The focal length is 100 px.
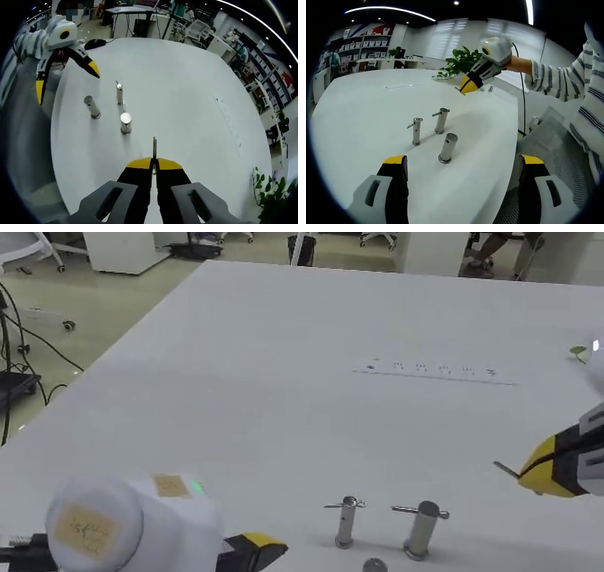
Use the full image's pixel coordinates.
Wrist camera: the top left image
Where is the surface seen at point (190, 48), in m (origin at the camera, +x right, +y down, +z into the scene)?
(0.278, -0.440, 0.565)

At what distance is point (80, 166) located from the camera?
0.533 feet

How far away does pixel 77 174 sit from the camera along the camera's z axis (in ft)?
0.496

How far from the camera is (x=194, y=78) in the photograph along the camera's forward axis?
38.4 cm

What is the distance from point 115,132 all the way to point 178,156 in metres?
0.156

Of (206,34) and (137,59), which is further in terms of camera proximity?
(206,34)

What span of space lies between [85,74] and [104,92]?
119 mm

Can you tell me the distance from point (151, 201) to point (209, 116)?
0.306 m

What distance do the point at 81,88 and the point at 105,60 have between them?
149 millimetres

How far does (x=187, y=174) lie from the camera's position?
202mm

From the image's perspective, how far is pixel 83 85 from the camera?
0.259m

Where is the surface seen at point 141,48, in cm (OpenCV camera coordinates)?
(-3.6, -29.6, 41.5)

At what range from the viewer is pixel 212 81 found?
0.418 meters

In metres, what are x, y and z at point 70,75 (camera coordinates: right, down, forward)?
(-0.280, -0.131, 0.267)

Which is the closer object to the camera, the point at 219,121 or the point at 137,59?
the point at 219,121

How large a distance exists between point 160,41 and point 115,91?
0.466 metres

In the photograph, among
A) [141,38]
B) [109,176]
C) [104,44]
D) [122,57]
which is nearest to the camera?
[109,176]

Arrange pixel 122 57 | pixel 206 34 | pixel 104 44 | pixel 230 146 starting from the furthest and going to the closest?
pixel 206 34
pixel 104 44
pixel 122 57
pixel 230 146

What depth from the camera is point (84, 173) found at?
0.158 metres

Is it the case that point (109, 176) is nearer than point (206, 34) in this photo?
Yes

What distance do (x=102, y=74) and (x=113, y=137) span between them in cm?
20.9

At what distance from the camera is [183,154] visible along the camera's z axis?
0.226 metres

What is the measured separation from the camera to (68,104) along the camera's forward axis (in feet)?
0.725
